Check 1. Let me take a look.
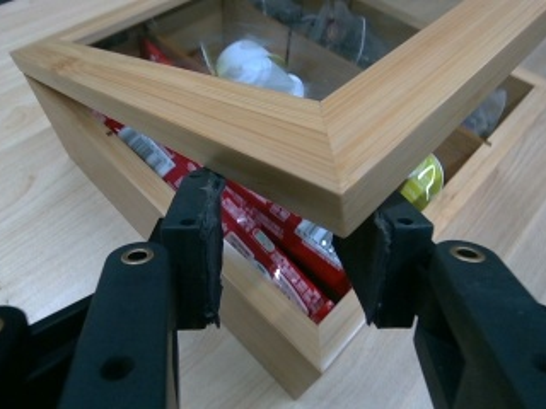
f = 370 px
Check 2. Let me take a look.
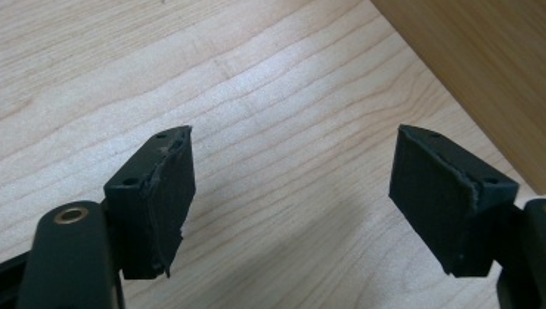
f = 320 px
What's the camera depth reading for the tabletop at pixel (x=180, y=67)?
About 12.9 cm
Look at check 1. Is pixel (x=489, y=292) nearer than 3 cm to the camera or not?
No
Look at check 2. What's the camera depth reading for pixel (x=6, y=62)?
About 12.4 cm
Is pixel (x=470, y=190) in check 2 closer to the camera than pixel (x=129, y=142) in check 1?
Yes
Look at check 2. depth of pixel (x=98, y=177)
About 11.3 cm
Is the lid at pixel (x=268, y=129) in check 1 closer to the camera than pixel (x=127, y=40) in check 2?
Yes
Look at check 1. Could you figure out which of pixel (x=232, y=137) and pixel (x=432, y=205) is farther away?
Pixel (x=432, y=205)
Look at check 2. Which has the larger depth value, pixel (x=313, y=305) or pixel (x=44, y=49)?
Pixel (x=44, y=49)
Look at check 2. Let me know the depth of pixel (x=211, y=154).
About 11.8 cm
